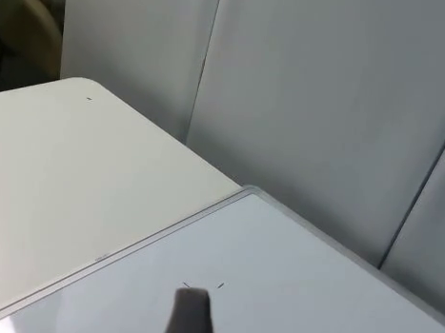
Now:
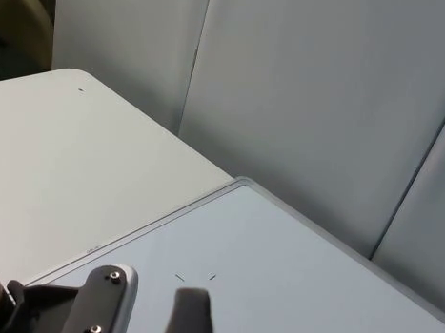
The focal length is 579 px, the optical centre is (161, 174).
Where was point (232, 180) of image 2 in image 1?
[240, 188]
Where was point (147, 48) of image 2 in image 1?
[155, 57]
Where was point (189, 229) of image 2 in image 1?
[196, 237]
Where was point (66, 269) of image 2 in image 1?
[72, 278]
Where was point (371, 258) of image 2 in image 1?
[380, 267]
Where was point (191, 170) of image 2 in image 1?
[198, 179]
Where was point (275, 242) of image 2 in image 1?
[283, 250]
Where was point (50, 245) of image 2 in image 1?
[58, 253]
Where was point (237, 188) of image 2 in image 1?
[245, 197]
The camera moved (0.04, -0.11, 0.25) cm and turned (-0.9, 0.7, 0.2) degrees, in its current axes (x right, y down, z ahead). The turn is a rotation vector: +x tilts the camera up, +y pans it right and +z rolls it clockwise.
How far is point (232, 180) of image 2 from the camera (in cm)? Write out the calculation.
Match in image 1: (240, 188)
Lens distortion: small
With the camera's turn undone = (240, 188) rotated by (0.9, -0.7, -0.2) degrees = (233, 179)
Shift in x = 233 - 232 = 1 px, too small to triangulate
Estimated depth ≈ 87.9 cm
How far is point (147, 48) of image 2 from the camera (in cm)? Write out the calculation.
Match in image 1: (155, 57)
Lens distortion: small
With the camera's turn undone = (155, 57) rotated by (0.9, -0.7, -0.2) degrees = (147, 48)
Shift in x = 147 - 147 = 0 px, too small to triangulate
Estimated depth ≈ 103.6 cm
